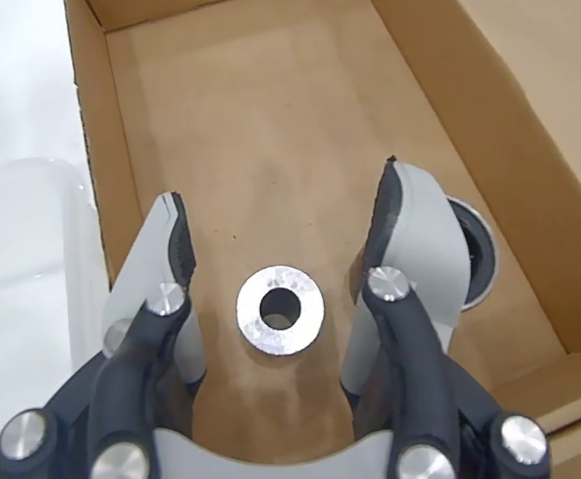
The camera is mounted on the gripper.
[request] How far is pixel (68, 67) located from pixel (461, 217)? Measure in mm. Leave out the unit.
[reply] 285
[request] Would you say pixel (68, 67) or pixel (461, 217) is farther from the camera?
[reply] pixel (68, 67)
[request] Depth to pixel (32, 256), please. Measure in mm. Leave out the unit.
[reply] 221
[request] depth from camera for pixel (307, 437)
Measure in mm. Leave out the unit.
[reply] 213
